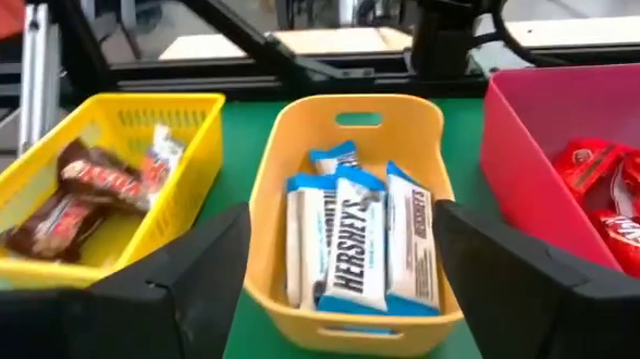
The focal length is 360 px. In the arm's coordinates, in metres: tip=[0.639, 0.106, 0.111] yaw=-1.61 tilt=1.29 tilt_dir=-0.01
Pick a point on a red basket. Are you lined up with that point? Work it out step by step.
Red basket: at (549, 131)
Going straight down, the gripper lands at: (345, 324)
Gap right in the picture ≈ 0.163 m
Gap up in the picture ≈ 0.148 m
Picture right, in the arm's axes = (cos(yaw), sin(yaw)) = (cos(-1.61), sin(-1.61)) = (-0.039, -0.999)
Picture up, in the arm's axes = (-sin(yaw), cos(yaw)) = (0.999, -0.039)
Move = gap right × picture right + gap up × picture up = 0.163 × (-0.039, -0.999) + 0.148 × (0.999, -0.039) = (0.141, -0.169) m
Goal = tip + move = (0.639, 0.106) + (0.141, -0.169) = (0.780, -0.063) m
Distance to move = √(0.141² + (-0.169)²) = 0.220 m
Lined up (within 0.02 m)? 0.220 ≥ 0.02, so no
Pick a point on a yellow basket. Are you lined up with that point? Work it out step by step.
Yellow basket: at (123, 131)
Going straight down, the gripper lands at: (345, 324)
Gap right in the picture ≈ -0.164 m
Gap up in the picture ≈ 0.167 m
Picture right, in the arm's axes = (cos(yaw), sin(yaw)) = (cos(-1.61), sin(-1.61)) = (-0.039, -0.999)
Picture up, in the arm's axes = (-sin(yaw), cos(yaw)) = (0.999, -0.039)
Move = gap right × picture right + gap up × picture up = -0.164 × (-0.039, -0.999) + 0.167 × (0.999, -0.039) = (0.173, 0.157) m
Goal = tip + move = (0.639, 0.106) + (0.173, 0.157) = (0.812, 0.263) m
Distance to move = √(0.173² + 0.157²) = 0.234 m
Lined up (within 0.02 m)? 0.234 ≥ 0.02, so no
